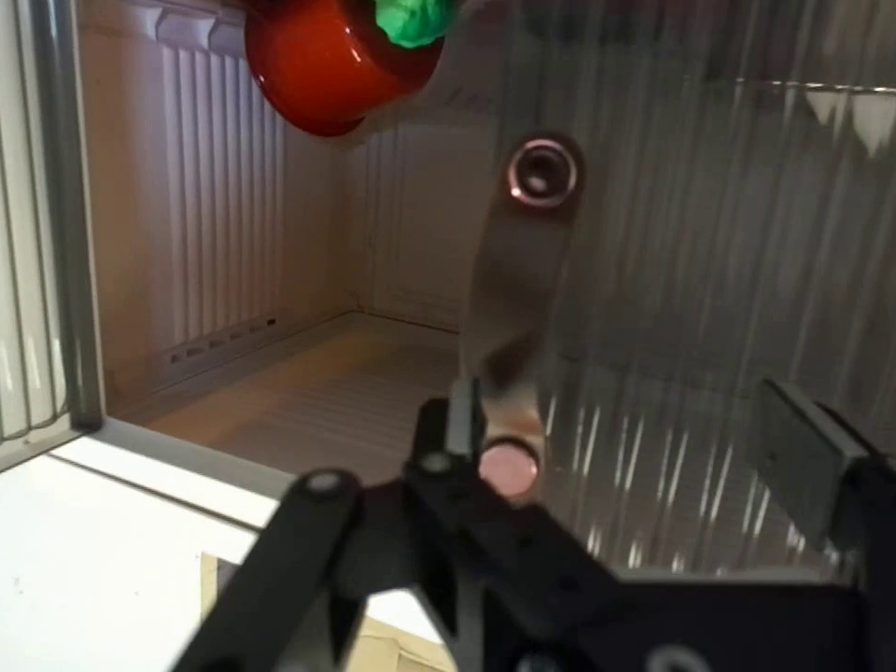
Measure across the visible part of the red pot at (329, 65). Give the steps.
Physical span ~ 10.8 cm
Opposite edges: (250, 68), (434, 68)
Apparent span = 434 - 250 = 184 px
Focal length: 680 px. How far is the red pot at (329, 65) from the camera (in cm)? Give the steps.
Depth = focal length * physical span / apparent span = 680 * 10.8 / 184 = 39.9 cm
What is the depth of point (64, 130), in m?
0.281
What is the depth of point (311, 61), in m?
0.381
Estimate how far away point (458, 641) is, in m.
0.109
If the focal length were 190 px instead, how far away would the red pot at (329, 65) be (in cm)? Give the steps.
Depth = focal length * physical span / apparent span = 190 * 10.8 / 184 = 11.2 cm
